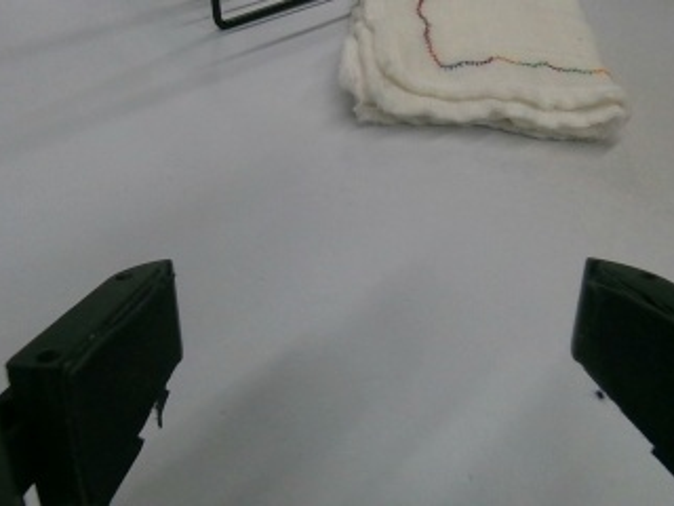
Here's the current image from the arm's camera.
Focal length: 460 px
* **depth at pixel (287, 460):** 127 mm
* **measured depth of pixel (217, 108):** 207 mm
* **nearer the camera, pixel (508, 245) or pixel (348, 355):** pixel (348, 355)
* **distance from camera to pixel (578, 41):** 245 mm
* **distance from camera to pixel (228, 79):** 220 mm
